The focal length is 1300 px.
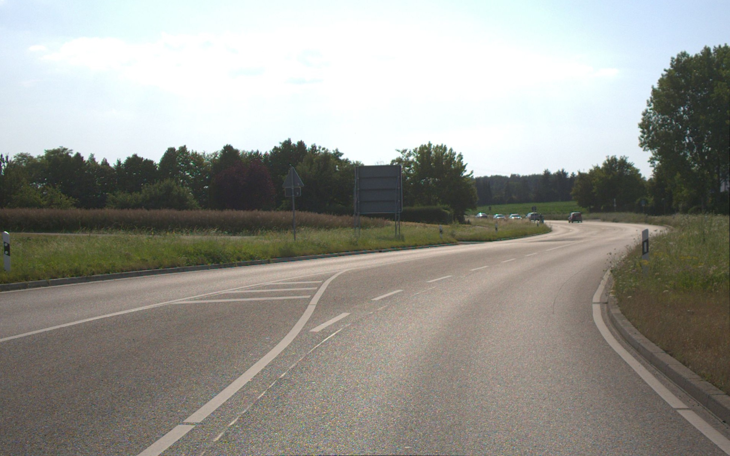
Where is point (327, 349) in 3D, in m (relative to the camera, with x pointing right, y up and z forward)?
(-0.39, -1.38, 14.33)

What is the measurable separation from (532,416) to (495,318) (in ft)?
29.3

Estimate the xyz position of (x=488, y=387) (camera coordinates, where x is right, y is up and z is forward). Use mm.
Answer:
(1106, -1428, 11424)

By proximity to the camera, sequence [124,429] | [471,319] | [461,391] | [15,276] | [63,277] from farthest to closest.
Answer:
[63,277], [15,276], [471,319], [461,391], [124,429]

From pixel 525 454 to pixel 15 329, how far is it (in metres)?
9.63

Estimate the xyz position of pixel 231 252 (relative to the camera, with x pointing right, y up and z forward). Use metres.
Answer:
(-3.82, -0.85, 37.97)

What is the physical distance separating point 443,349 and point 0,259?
15.0 meters

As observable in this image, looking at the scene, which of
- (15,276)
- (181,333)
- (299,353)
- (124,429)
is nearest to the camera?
(124,429)

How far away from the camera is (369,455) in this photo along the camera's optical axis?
8.23 meters

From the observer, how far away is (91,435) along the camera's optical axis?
869 centimetres

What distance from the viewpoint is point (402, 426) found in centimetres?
932

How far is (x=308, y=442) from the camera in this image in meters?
8.68

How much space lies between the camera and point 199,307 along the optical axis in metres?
20.6

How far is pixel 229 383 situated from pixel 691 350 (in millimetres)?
4625

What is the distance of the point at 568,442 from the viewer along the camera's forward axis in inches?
343

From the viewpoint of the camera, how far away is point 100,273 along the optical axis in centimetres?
2920

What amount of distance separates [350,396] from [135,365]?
9.31ft

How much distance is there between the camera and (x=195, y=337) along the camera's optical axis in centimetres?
1535

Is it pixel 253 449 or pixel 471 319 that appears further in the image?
pixel 471 319

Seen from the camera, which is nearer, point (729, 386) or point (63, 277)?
point (729, 386)

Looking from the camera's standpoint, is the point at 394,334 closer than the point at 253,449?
No

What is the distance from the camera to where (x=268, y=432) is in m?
9.05

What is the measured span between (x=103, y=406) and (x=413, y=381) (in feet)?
9.65
